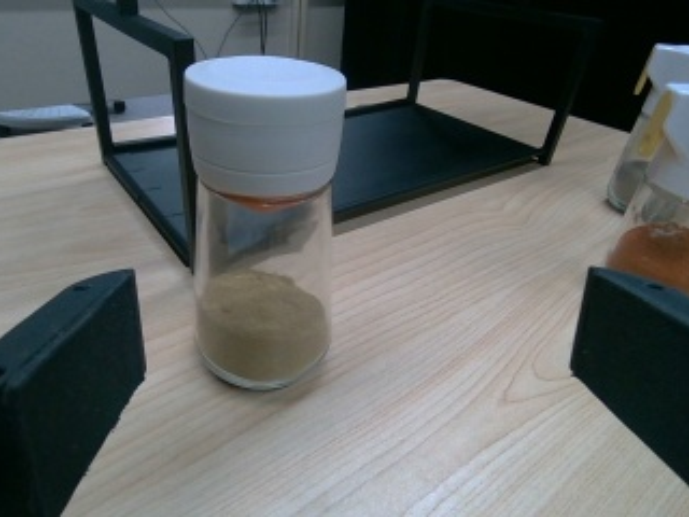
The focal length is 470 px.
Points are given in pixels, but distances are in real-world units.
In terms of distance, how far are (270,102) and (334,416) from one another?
154mm

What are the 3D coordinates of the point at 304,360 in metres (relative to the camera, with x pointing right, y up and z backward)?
(-0.021, -0.052, -0.236)

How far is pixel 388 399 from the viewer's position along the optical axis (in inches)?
9.71

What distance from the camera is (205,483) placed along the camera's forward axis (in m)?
0.198

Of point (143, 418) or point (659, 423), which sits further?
point (143, 418)

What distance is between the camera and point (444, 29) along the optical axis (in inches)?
51.20

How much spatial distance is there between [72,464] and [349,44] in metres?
1.875

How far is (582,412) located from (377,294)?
134mm

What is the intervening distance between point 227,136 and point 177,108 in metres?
0.103

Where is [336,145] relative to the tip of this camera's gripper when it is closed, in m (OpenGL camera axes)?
(-0.004, 0.054, -0.077)

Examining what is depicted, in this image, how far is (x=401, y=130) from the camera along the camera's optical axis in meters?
0.573

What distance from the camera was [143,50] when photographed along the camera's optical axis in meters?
1.518

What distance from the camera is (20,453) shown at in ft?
0.187

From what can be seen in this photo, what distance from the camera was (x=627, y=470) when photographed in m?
0.228

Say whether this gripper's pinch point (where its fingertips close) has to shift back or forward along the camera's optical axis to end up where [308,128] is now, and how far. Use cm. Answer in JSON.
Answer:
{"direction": "forward", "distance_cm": 5.7}

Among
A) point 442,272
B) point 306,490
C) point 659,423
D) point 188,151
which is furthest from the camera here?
point 442,272

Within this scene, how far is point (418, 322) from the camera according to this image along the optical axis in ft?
0.984

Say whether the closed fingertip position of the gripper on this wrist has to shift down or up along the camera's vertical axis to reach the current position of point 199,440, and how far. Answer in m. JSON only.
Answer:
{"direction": "down", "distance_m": 0.078}

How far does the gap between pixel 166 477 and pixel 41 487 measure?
15.6 centimetres

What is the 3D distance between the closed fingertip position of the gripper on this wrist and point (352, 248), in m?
0.251

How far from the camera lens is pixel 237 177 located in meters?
0.175

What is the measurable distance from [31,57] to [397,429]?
1.646 m

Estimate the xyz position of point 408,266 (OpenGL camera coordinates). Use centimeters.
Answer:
(4.6, -0.6, -35.3)

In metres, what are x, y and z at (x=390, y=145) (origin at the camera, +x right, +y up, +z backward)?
(0.050, 0.126, -0.527)

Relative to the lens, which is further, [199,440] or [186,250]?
[186,250]

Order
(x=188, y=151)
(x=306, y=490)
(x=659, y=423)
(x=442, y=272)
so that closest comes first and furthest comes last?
(x=659, y=423), (x=306, y=490), (x=188, y=151), (x=442, y=272)

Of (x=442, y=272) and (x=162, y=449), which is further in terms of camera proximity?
(x=442, y=272)
